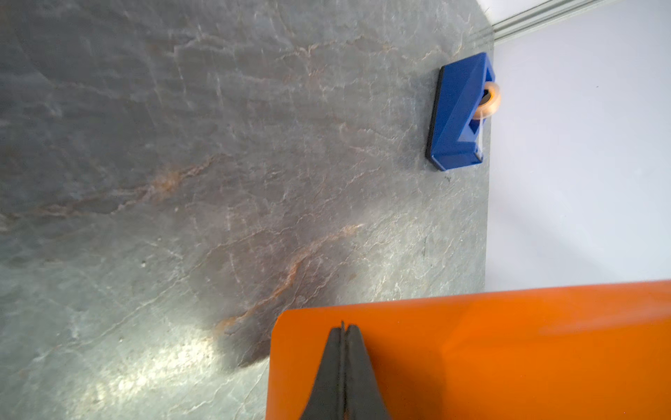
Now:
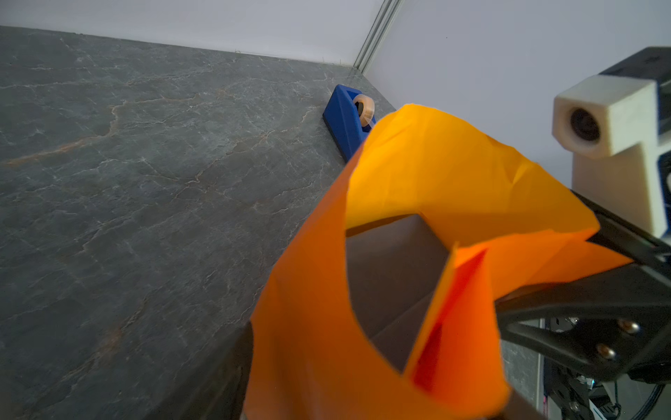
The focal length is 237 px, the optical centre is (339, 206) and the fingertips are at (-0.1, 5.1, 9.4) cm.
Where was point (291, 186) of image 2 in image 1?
[378, 128]
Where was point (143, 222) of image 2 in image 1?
[241, 64]
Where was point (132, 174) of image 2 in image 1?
out of view
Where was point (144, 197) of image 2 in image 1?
[254, 33]
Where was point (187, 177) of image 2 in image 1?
[301, 41]
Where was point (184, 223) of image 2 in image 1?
[276, 97]
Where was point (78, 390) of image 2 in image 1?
[124, 213]
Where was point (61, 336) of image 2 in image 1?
[122, 144]
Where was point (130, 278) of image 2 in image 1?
[206, 124]
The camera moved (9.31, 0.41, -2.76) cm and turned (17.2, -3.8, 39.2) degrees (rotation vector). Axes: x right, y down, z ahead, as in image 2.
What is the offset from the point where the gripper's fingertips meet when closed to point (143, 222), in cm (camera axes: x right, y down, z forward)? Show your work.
Same point in image 1: (241, 64)
Lens distortion: small
Corrected for the turn = (241, 64) rotated by (-17.2, 3.8, -39.2) degrees = (227, 221)
Disparity in x = 227 - 143 = 84 px
Pixels from centre = 227 - 339 = -112 px
Depth = (focal length × move right - pixels from centre × move ahead) / disparity = (237 × 9.31 - (-112) × (-2.76)) / 84 = (2206.47 - 309.12) / 84 = 1897.35 / 84 = 22.6 cm
Right of the camera ≈ -18.8 cm
Down from the camera ≈ 1.4 cm
Offset = (right, down, depth) - fingertips = (-18.8, 1.4, 22.6) - (-0.1, 5.1, 9.4) = (-18.7, -3.7, 13.2) cm
If I closed now, would that point be between the fingertips? no
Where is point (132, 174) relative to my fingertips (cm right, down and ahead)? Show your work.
Same point in image 1: out of view, so can't triangulate
Depth ≈ 23.6 cm
Right of the camera ≈ -20.8 cm
Down from the camera ≈ -3.0 cm
Offset = (right, down, depth) - fingertips = (-20.8, -3.0, 23.6) - (-0.1, 5.1, 9.4) = (-20.7, -8.1, 14.2) cm
If I closed now, would that point be between the fingertips? no
